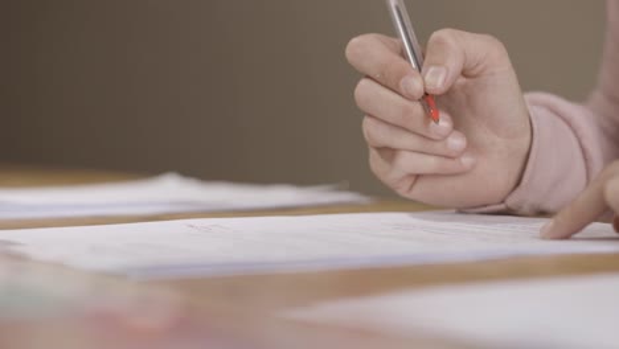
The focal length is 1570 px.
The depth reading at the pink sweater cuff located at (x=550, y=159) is 886 mm.
